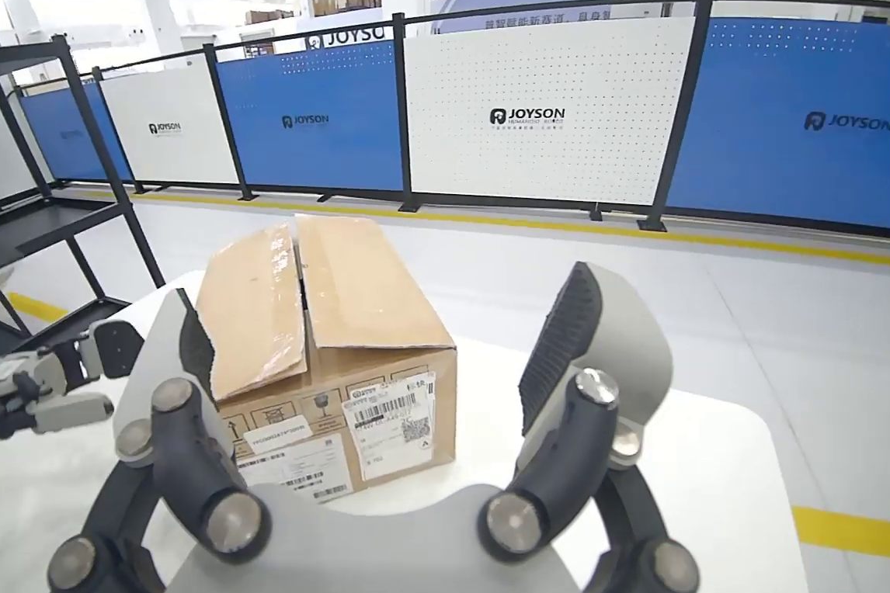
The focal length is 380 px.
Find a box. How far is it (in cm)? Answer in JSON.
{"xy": [332, 379], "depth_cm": 29.9}
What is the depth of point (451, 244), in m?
2.128
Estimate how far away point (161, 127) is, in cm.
310.4
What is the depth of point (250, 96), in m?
2.682
